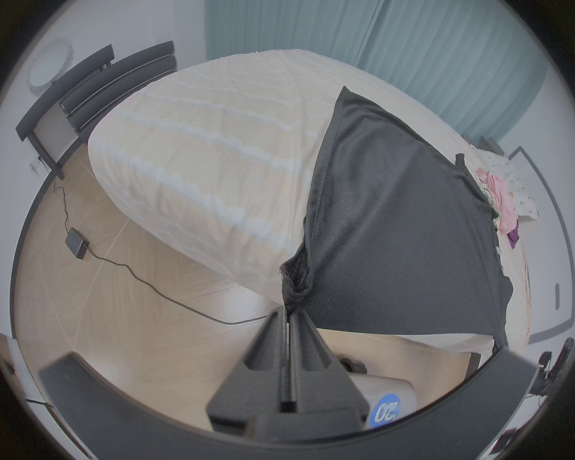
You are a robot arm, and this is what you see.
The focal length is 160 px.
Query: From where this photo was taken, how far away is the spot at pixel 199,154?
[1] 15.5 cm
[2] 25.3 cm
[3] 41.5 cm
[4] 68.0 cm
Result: 1
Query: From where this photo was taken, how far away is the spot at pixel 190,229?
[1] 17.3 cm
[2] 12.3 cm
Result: 1
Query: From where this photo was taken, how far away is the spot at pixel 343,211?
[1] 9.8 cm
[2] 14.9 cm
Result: 2
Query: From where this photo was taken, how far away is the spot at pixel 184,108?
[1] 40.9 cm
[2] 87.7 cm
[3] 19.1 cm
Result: 3
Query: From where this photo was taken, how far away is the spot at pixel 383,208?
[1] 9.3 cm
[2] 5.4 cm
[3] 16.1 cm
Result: 3
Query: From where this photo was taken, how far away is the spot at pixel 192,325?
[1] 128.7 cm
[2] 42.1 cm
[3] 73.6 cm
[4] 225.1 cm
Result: 2
